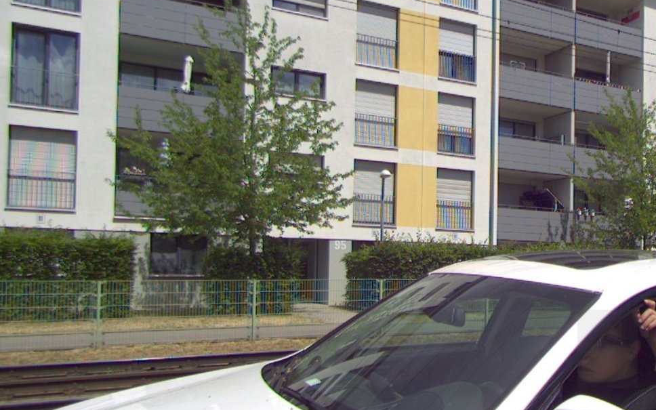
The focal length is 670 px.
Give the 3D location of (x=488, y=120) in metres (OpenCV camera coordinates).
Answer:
(6.31, -3.20, 25.72)

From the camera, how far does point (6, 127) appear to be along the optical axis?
68.3 feet

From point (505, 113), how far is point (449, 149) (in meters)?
5.06

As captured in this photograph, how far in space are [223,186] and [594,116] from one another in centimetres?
1914

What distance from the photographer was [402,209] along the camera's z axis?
24.2 metres

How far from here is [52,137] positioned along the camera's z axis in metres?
21.2

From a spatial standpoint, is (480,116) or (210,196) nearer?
(210,196)

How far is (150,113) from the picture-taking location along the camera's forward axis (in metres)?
22.0

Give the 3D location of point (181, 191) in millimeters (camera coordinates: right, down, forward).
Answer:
(-3504, -297, 17632)

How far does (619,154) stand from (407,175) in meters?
7.89

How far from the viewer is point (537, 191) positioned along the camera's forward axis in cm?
2748

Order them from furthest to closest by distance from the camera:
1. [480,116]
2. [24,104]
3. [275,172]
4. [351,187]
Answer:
1. [480,116]
2. [351,187]
3. [24,104]
4. [275,172]

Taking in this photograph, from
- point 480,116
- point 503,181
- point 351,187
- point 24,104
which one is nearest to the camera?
point 24,104

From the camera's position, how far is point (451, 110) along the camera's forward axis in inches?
998

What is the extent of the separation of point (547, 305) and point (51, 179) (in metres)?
20.8

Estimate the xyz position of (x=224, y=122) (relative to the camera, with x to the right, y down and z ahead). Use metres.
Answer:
(-2.36, -1.88, 17.02)

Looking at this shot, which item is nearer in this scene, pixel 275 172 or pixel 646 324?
pixel 646 324

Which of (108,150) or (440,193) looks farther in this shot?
(440,193)

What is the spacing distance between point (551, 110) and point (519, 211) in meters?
5.30

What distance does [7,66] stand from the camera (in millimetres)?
21051

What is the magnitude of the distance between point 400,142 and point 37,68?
11214mm

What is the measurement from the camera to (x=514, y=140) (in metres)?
26.0

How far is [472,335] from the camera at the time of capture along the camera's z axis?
3239 mm
